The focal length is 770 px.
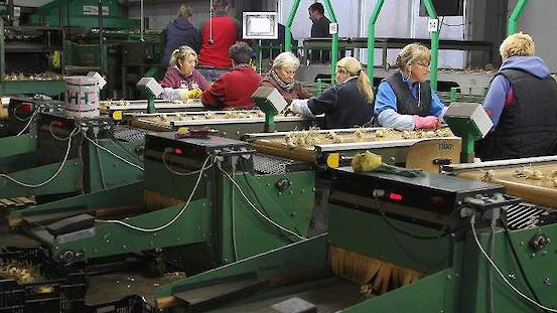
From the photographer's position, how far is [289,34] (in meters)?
8.66

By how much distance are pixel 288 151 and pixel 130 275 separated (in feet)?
5.19

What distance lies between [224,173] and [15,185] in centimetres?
210

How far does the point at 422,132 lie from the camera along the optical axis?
4.73 metres

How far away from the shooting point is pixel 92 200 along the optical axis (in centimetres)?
450

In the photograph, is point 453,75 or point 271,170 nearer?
point 271,170

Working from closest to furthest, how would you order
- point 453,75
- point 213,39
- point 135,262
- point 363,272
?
point 363,272, point 135,262, point 453,75, point 213,39

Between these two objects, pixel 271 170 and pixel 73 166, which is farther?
pixel 73 166

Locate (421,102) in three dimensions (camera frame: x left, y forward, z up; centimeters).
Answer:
(-95, 523, 36)

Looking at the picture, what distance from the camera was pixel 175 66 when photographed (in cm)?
753

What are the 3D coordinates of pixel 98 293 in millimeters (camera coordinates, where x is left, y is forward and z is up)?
(1123, 4680, -854)

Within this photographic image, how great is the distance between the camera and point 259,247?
4150 millimetres

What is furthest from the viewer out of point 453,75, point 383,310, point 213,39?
point 213,39

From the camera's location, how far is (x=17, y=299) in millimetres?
3000

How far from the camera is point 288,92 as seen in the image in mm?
6098

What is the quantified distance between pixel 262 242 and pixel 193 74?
12.8 feet

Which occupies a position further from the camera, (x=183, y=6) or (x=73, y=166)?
(x=183, y=6)

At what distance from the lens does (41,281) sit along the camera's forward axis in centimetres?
314

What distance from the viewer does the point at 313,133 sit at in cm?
468

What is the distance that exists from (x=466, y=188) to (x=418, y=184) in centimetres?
16

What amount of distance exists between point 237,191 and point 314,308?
1765 mm

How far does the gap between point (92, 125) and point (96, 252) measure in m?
1.68

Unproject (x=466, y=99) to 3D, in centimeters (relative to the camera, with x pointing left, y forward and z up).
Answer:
(-166, 698, 51)
